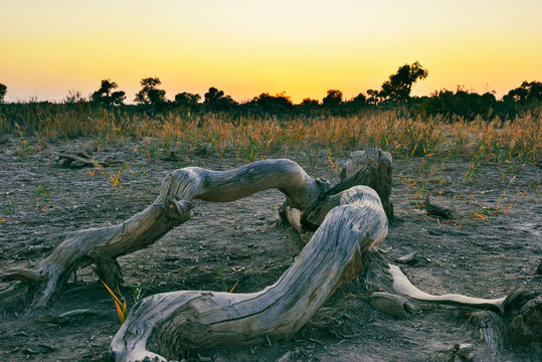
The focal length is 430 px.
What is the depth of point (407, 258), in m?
3.379
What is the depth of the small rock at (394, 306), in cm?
250.2
